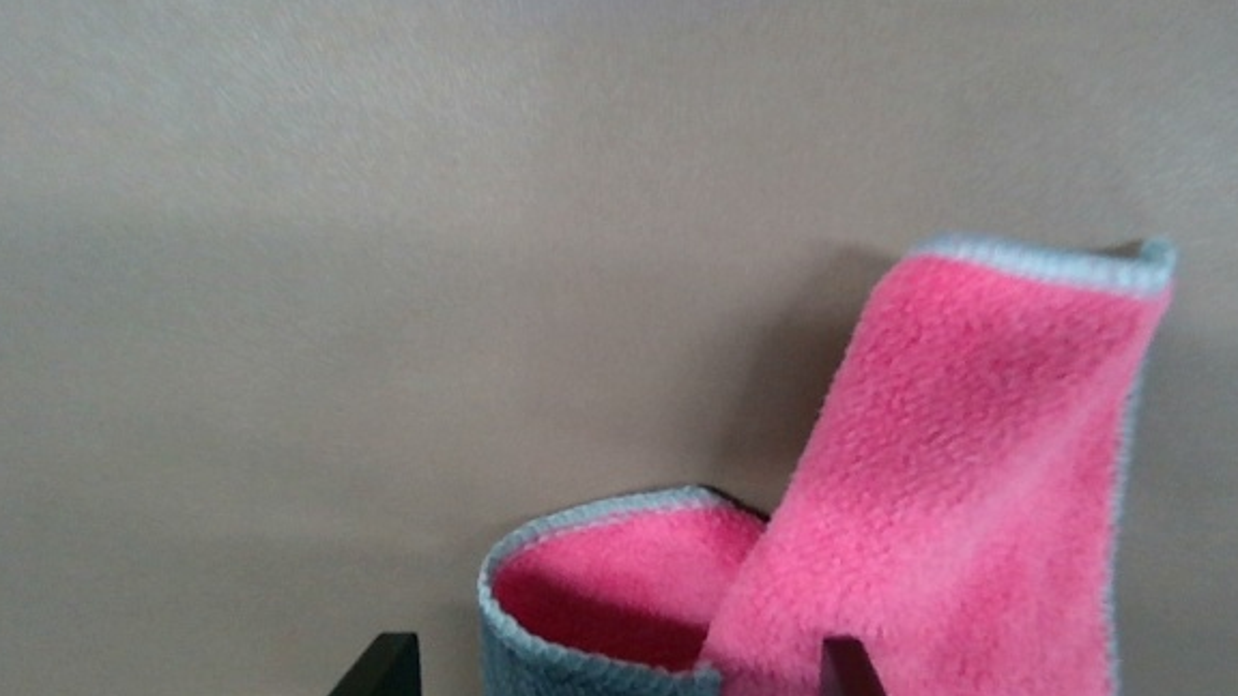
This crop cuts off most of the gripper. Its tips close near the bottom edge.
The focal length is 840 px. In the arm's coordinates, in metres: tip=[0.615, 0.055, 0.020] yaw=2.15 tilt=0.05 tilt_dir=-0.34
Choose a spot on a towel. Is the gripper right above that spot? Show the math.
Towel: at (656, 624)
Spot straight below the gripper: (627, 666)
Error right in the picture ≈ 0.004 m
Error up in the picture ≈ -0.001 m
Picture right, in the arm's axes = (cos(yaw), sin(yaw)) = (cos(2.15), sin(2.15)) = (-0.547, 0.837)
Picture up, in the arm's axes = (-sin(yaw), cos(yaw)) = (-0.837, -0.547)
Move = error right · picture right + error up · picture up = 0.004 · (-0.547, 0.837) + (-0.001) · (-0.837, -0.547) = (-0.001, 0.004) m
Goal = tip + move = (0.615, 0.055) + (-0.001, 0.004) = (0.614, 0.059) m
Length of the move = √((-0.001)² + 0.004²) = 0.004 m
Lined up (within 0.02 m)? 0.004 < 0.02, so yes
